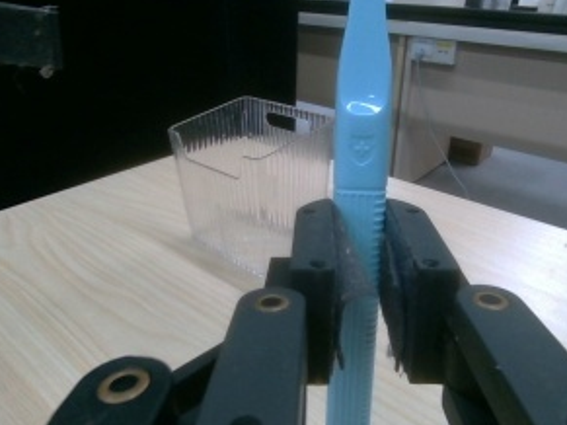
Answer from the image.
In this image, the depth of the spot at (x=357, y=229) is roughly 0.09 m.
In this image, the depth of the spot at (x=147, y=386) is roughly 0.06 m.
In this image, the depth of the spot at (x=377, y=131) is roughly 0.08 m.
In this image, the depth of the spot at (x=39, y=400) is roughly 0.26 m.
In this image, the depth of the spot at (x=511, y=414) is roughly 0.05 m.
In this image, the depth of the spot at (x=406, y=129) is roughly 1.69 m.
